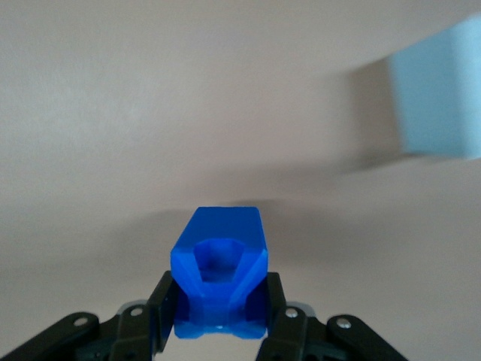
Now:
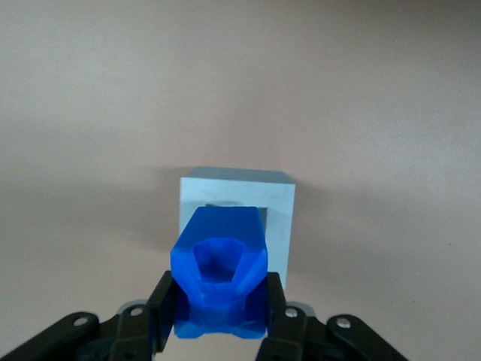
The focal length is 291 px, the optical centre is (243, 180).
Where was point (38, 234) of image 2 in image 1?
[226, 193]
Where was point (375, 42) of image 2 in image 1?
out of view
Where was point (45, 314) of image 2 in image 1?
hidden
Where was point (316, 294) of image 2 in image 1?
out of view
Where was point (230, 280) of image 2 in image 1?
moved
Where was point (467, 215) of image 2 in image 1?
out of view
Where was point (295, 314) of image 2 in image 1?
on the gripper
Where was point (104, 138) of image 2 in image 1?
[275, 53]
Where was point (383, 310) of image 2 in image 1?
out of view
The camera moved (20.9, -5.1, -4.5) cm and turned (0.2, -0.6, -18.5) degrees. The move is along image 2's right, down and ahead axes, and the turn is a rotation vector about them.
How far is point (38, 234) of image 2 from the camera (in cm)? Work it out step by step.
Same point in image 1: (226, 193)
Lens distortion: small
Corrected for the turn = (226, 193) rotated by (-0.2, 0.6, 18.5) degrees = (226, 188)
Parallax in x = 226 - 38 = 188 px
Pixels from centre = 226 - 243 = -17 px
Depth = (focal length * move right - pixels from centre * move ahead) / parallax = (291 * 20.9 - (-17) * (-4.5)) / 188 = (6081.9 - 76.5) / 188 = 6005.4 / 188 = 31.9 cm
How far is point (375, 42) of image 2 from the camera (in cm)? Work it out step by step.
Same point in image 1: out of view, so can't triangulate
Depth ≈ 28.6 cm
